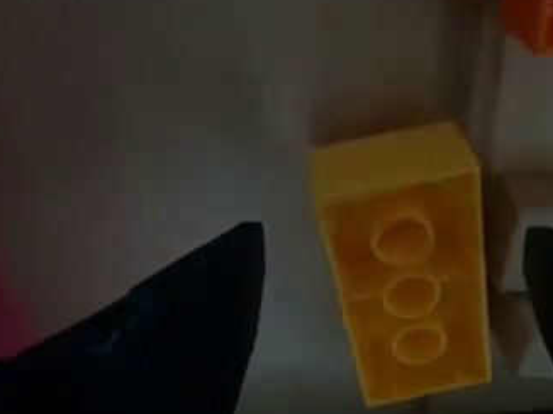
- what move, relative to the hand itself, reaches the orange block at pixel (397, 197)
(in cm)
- left 0.1 centimeters / up 0.8 centimeters / forward 0.5 centimeters
